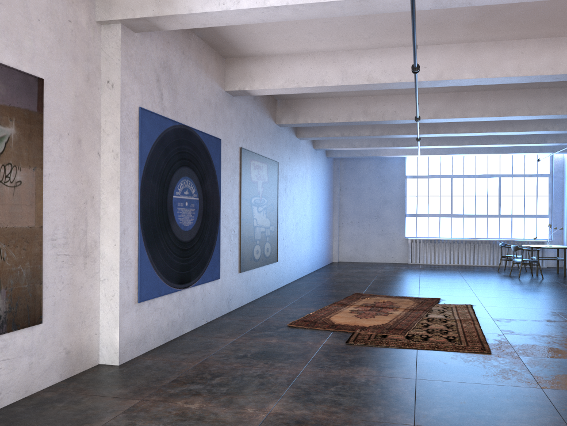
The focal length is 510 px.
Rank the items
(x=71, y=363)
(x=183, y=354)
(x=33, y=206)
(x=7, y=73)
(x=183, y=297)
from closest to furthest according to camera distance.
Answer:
(x=7, y=73) → (x=33, y=206) → (x=71, y=363) → (x=183, y=354) → (x=183, y=297)

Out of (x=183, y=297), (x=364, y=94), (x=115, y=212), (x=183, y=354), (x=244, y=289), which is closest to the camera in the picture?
(x=115, y=212)

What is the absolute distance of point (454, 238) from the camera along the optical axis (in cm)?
1677

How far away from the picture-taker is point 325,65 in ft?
24.8

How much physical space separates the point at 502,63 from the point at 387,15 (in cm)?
192

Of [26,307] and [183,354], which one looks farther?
[183,354]

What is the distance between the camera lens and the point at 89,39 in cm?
515

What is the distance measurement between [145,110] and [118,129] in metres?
0.54

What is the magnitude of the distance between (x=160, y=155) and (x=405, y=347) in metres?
3.63

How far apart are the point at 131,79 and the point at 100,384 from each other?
10.0 ft

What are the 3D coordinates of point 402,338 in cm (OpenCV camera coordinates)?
(149, 156, 628)

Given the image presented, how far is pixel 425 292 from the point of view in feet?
33.8

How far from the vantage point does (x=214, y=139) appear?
7565 mm

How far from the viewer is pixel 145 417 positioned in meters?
3.88

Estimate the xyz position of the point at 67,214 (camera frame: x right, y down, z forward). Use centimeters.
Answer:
(-200, 1, 484)

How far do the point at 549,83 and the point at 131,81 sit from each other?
7359 millimetres

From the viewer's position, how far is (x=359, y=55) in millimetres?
7424

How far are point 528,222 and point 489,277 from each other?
4296mm

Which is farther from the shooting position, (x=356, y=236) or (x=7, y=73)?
(x=356, y=236)

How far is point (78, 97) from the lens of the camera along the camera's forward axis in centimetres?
500

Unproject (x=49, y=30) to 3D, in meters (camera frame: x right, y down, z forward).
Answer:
(-2.06, -1.60, 4.62)

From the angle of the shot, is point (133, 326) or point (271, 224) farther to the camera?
point (271, 224)

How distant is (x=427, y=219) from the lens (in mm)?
17062
